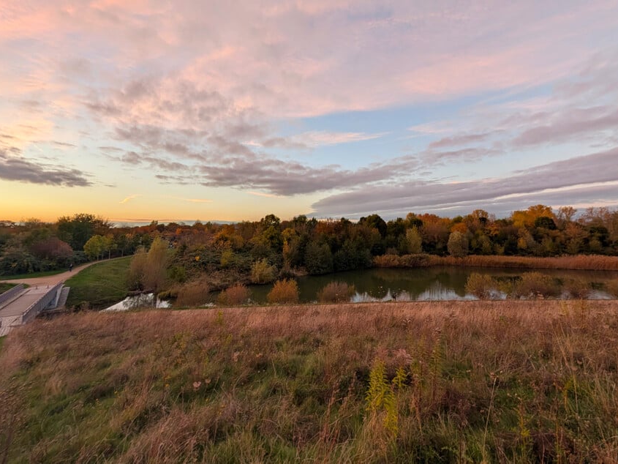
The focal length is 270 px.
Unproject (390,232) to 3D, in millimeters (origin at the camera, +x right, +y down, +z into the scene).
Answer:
(15778, 188, 51251)

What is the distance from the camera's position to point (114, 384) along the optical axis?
14.1 ft

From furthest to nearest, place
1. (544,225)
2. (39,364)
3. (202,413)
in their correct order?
(544,225)
(39,364)
(202,413)

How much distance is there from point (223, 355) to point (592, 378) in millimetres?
5204

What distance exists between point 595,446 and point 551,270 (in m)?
45.0

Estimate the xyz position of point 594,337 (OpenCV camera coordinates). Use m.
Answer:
(4.80, 1.77, 4.47)

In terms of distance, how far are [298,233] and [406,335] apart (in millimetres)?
36269

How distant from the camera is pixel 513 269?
36.8 m

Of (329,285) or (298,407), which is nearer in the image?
(298,407)

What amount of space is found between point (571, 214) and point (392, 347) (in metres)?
69.0

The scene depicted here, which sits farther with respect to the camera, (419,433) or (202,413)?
(202,413)

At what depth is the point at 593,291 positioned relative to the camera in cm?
2040

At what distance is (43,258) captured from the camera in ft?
91.8

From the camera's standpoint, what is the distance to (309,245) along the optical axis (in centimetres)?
3721

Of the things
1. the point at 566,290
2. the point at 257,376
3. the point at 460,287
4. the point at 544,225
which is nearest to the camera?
the point at 257,376

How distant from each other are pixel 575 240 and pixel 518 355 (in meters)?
53.6

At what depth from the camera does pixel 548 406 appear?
2.71 meters

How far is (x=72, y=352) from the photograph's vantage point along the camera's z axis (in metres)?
6.17

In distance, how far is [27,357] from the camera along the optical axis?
586 centimetres

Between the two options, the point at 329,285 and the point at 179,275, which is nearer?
the point at 329,285

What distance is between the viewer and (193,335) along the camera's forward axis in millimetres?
6232

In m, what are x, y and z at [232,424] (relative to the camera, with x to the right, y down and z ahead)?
(-0.81, 2.04, 2.82)

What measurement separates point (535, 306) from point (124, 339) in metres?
12.9
